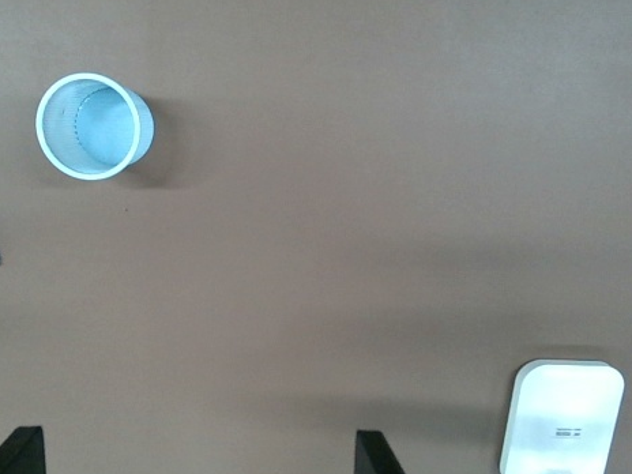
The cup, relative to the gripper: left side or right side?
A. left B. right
A. left

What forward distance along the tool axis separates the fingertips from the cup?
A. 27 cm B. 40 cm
B. 40 cm

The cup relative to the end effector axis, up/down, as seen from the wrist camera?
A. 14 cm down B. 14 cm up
B. 14 cm up

